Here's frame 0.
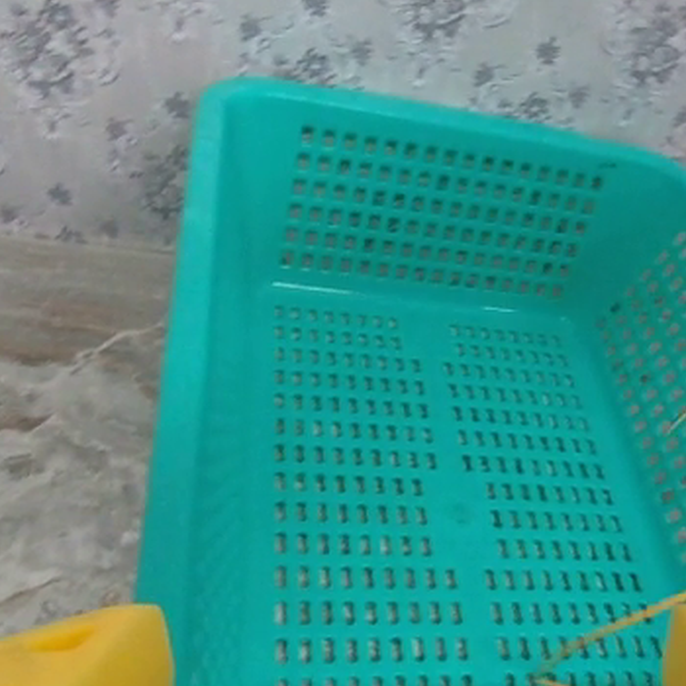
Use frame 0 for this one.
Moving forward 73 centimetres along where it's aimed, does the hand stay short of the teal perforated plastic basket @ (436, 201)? No
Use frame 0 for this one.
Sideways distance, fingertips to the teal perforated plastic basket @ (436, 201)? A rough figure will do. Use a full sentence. The left/right gap between the gripper fingers and the teal perforated plastic basket @ (436, 201) measures 1 centimetre right.
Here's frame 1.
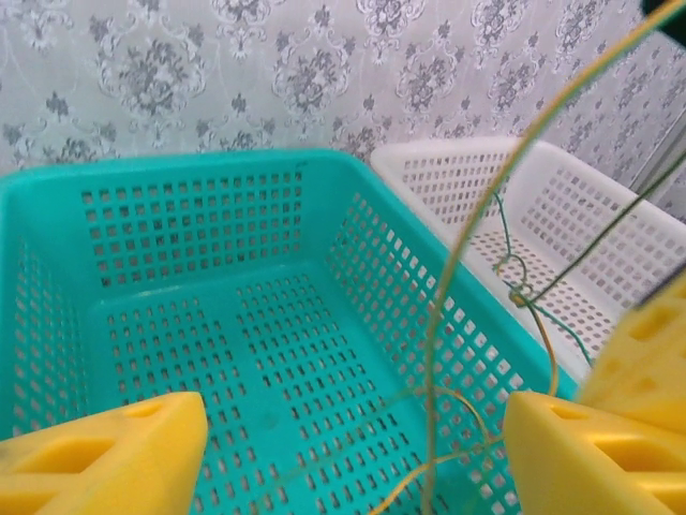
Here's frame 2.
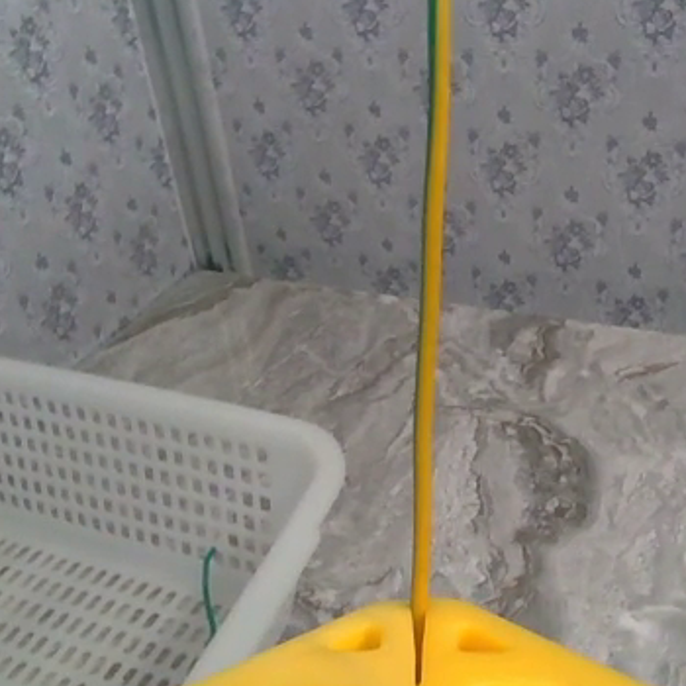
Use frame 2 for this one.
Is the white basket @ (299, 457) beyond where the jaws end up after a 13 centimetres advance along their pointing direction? Yes
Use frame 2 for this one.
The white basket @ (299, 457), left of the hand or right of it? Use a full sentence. For alignment with the white basket @ (299, 457), the direction of travel is left.
